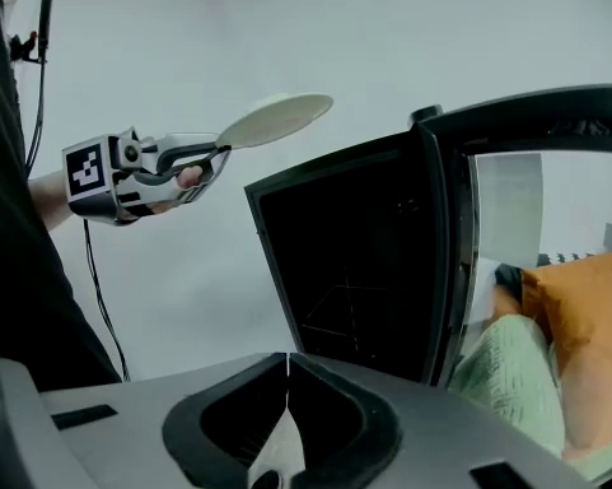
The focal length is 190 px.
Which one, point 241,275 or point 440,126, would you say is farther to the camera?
point 241,275

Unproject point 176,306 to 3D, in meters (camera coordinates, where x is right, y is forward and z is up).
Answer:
(-0.438, 0.544, -0.205)

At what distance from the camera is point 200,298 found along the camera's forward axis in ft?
2.03

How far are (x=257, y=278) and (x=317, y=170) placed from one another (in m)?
0.65

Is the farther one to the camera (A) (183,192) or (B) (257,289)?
(B) (257,289)

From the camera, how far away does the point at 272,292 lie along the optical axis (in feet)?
2.96

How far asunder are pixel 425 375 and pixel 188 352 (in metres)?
0.71

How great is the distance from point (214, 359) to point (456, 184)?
858 millimetres

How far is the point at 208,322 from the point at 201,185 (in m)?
0.62

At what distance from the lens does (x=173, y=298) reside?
541 millimetres

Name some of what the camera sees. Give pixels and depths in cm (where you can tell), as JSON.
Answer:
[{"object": "plate", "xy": [275, 120], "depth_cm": 21.6}, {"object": "fridge", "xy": [361, 260]}]

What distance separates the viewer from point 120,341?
38.4 cm

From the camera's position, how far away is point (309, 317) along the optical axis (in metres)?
0.53

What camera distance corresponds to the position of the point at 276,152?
0.88 meters

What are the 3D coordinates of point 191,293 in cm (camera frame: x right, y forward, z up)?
(-40.2, 59.3, -16.9)

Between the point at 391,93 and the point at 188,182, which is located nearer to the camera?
the point at 188,182

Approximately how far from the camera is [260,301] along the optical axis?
83.8 cm

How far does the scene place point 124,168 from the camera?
0.13 meters
